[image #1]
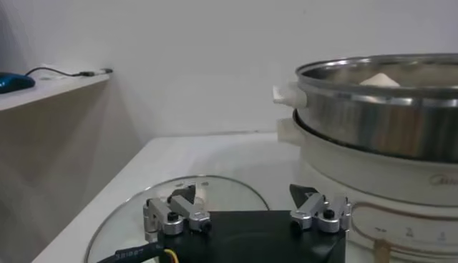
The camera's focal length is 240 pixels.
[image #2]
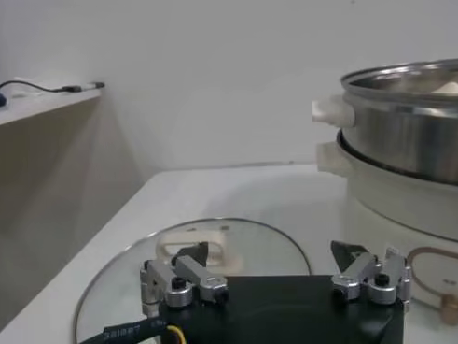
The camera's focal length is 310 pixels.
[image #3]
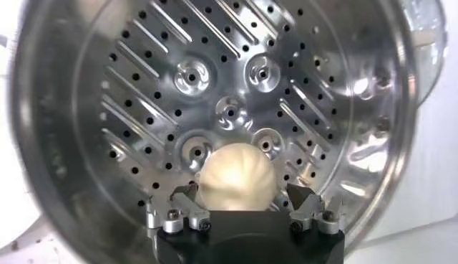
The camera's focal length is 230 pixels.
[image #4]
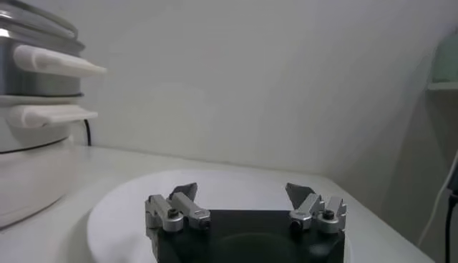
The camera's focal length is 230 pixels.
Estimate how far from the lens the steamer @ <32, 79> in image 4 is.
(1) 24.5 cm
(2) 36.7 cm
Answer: (1)
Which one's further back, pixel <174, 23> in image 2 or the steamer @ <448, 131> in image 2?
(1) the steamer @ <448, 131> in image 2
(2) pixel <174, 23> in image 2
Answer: (2)
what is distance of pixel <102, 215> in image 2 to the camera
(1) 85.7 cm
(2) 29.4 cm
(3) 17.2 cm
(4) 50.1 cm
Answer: (1)
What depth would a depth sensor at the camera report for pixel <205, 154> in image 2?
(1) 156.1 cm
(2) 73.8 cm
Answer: (2)
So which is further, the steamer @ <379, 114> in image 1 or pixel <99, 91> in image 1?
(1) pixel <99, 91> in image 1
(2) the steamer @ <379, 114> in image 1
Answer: (1)
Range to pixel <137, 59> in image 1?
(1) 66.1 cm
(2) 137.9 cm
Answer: (1)
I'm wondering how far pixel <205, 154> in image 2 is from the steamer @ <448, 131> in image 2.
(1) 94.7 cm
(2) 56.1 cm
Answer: (2)
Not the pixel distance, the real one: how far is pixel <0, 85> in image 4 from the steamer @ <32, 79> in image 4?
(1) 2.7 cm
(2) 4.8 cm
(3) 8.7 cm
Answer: (1)
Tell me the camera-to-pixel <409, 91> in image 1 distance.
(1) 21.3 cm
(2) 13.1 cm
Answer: (1)
